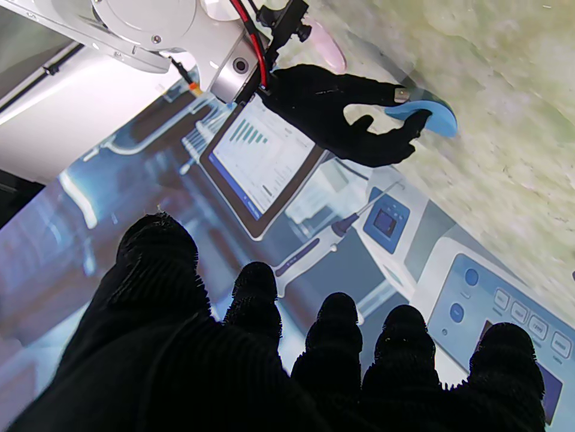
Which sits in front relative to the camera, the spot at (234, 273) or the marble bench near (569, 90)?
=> the marble bench near (569, 90)
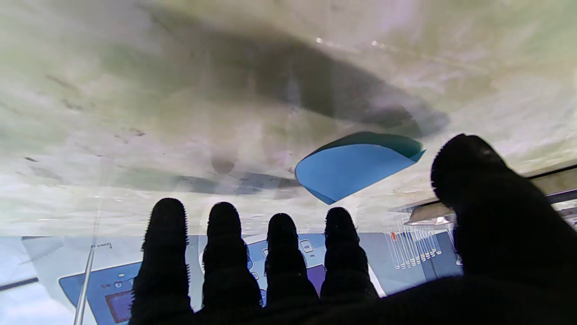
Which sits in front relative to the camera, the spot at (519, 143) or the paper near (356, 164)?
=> the paper near (356, 164)
